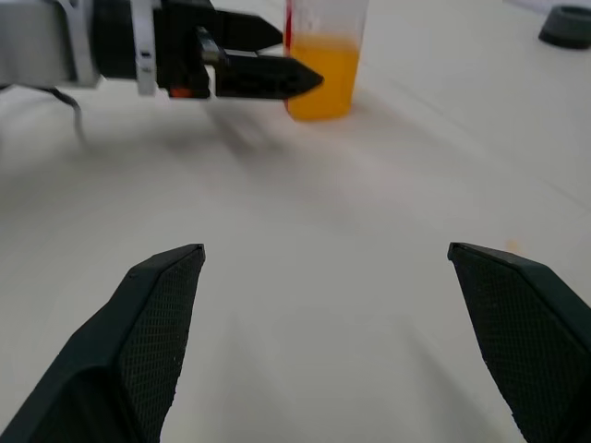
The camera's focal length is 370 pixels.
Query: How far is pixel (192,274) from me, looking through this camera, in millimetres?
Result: 94
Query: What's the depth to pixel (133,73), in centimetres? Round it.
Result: 23
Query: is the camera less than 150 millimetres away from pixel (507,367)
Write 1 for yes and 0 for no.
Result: 1
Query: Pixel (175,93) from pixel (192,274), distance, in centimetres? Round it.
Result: 19
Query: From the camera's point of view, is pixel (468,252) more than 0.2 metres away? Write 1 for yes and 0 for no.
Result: 0
